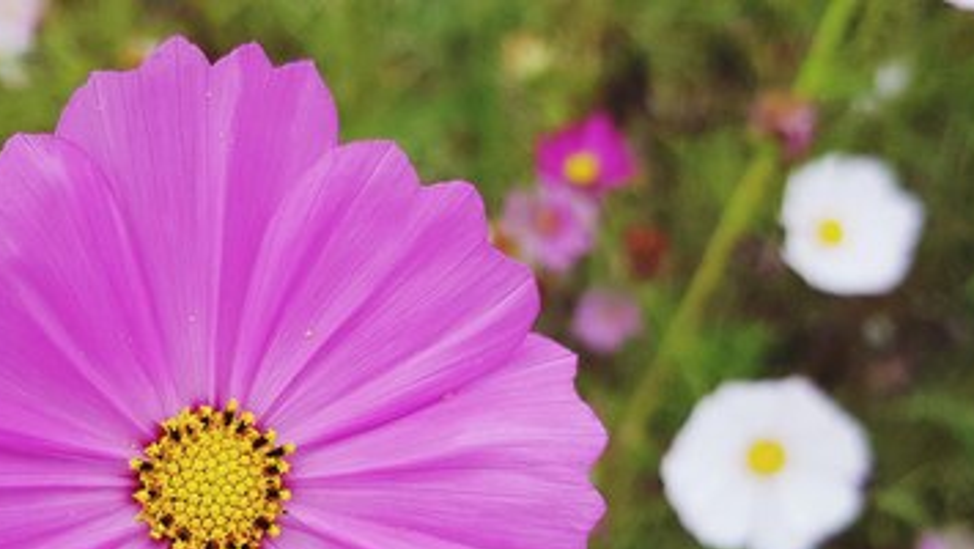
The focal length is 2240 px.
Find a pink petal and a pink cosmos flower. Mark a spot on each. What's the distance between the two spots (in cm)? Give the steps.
Pink petal: pixel (201, 182), depth ~ 19.9 cm
Pink cosmos flower: pixel (193, 476), depth ~ 21.5 cm
Gap across the image ~ 2.6 cm
Depth gap = 21.5 - 19.9 = 1.6 cm
Distance = sqrt(gap across the image**2 + depth gap**2) = sqrt(2.6**2 + 1.6**2) = 3.1 cm
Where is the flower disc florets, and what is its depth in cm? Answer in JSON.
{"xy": [212, 484], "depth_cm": 21.4}
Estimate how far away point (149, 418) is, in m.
0.216
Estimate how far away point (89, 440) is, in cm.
21.3
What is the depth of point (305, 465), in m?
0.216
